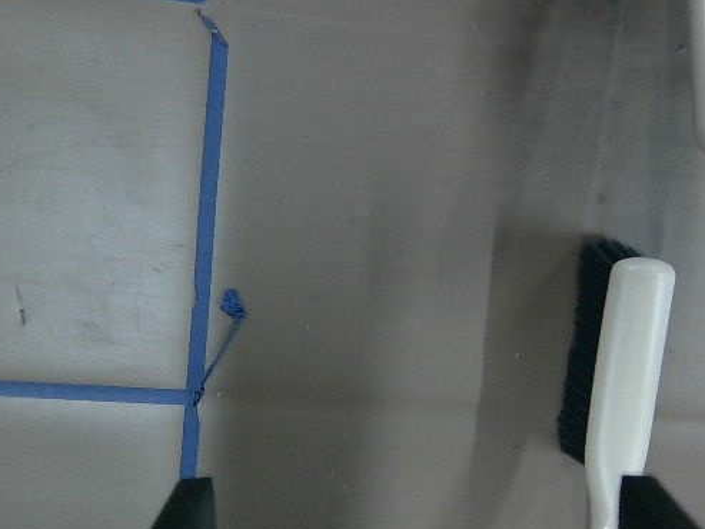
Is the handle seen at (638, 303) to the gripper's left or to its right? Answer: Right.
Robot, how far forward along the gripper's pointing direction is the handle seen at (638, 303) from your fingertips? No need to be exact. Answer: 22 centimeters.
